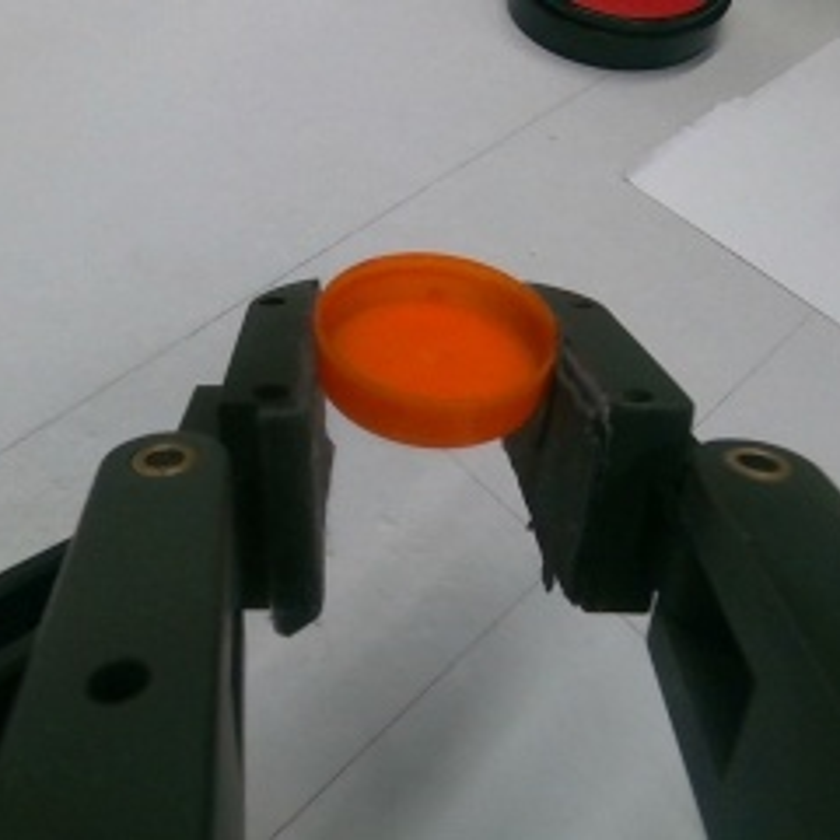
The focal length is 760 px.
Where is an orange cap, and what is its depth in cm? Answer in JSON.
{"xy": [435, 334], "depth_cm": 8.3}
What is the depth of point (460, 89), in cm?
22.5
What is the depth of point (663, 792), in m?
0.127
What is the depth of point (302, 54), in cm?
23.2
